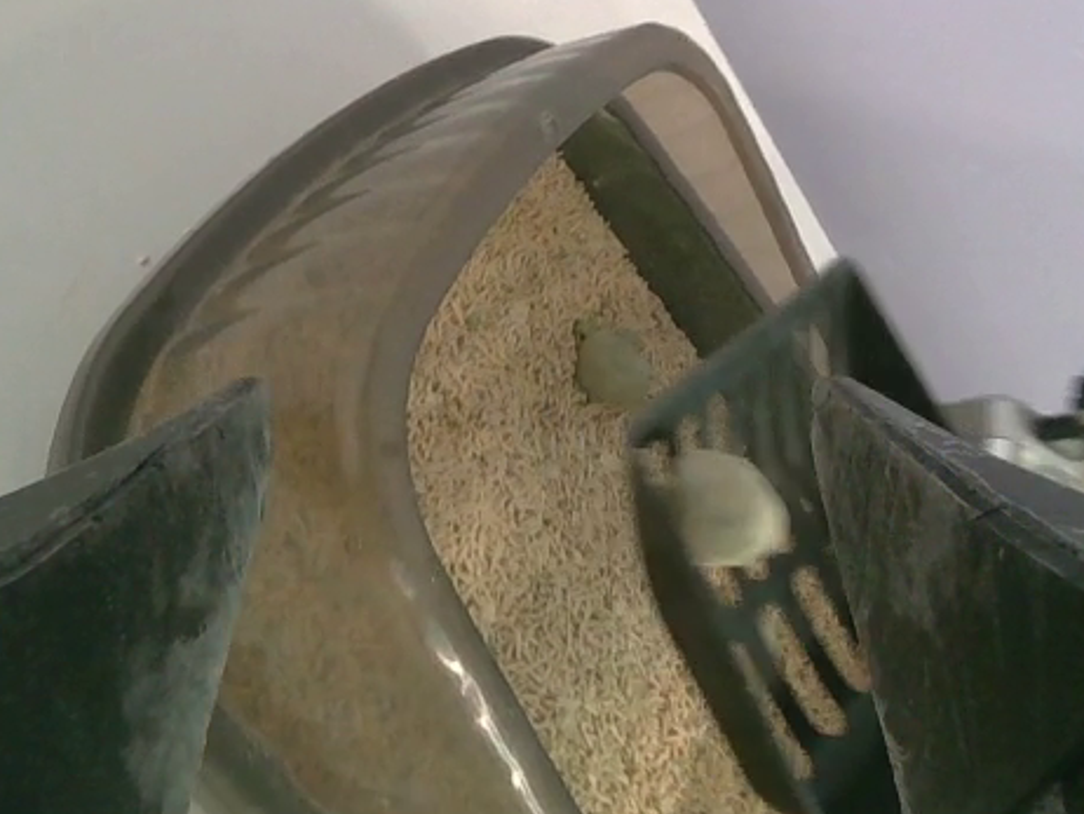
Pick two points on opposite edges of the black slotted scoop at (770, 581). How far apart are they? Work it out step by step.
Real size: about 10.9 cm
Opposite edges: (753, 785), (794, 297)
Size in the image = sqrt((794 - 753)^2 + (785 - 297)^2) = 490 px
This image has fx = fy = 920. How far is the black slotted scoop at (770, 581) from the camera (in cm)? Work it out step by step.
Distance from the camera = focal length * real size / size in the image = 920 * 10.9 / 490 = 20.5 cm
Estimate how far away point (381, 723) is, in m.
0.160
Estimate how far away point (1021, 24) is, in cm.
57.4
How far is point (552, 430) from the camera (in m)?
0.331
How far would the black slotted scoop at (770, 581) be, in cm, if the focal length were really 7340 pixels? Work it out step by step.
Distance from the camera = focal length * real size / size in the image = 7340 * 10.9 / 490 = 163.3 cm
